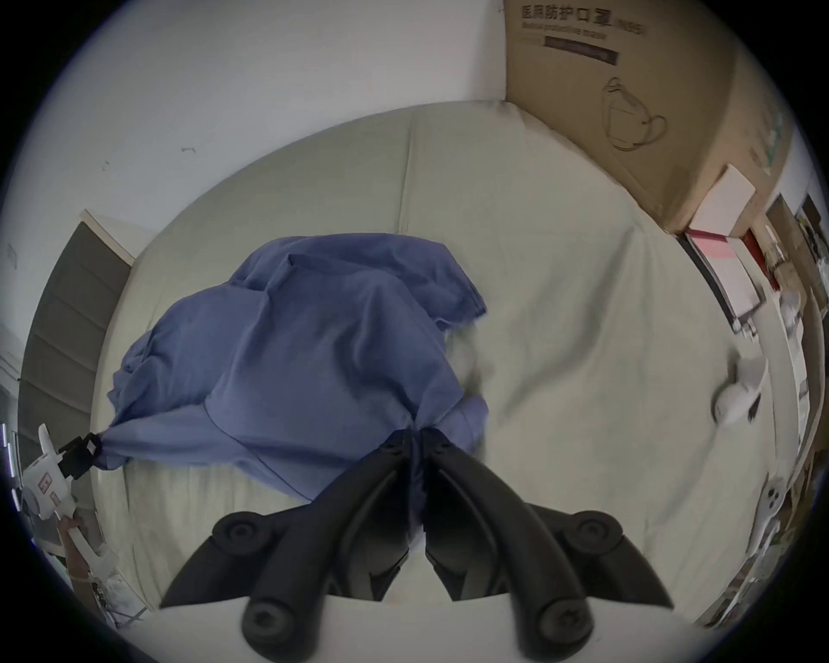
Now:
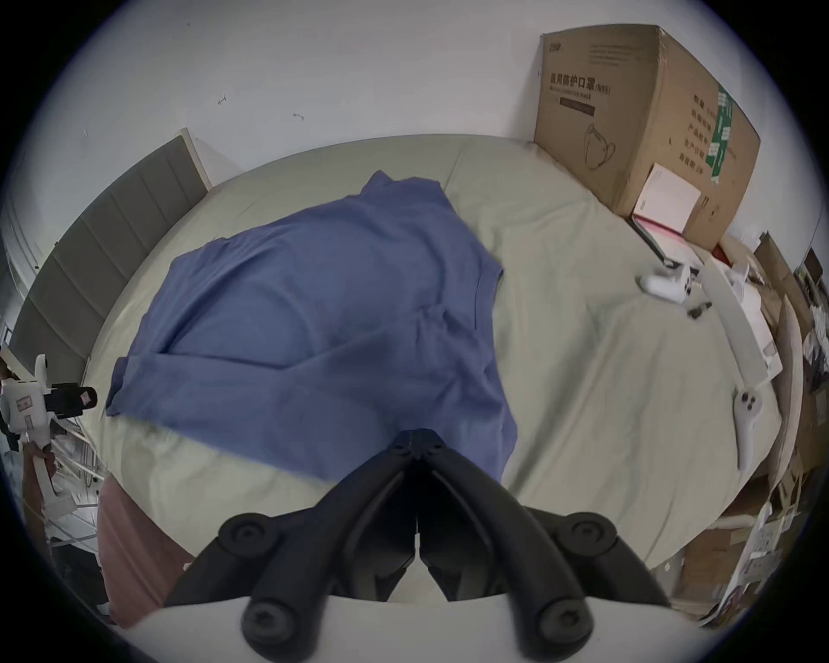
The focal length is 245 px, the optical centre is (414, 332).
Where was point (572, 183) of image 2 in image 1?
[597, 177]
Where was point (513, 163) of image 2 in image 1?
[500, 149]
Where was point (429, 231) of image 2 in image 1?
hidden
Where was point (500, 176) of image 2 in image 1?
[491, 192]
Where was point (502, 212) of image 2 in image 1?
[524, 322]
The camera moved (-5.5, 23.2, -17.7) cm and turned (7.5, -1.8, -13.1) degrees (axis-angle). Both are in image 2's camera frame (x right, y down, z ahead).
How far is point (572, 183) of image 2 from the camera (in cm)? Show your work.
In image 1: (597, 177)
Lens distortion: too large to triangulate
Estimated depth ~ 44.7 cm
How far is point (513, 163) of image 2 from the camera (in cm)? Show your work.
In image 1: (500, 149)
Lens distortion: too large to triangulate
Estimated depth ~ 50.3 cm
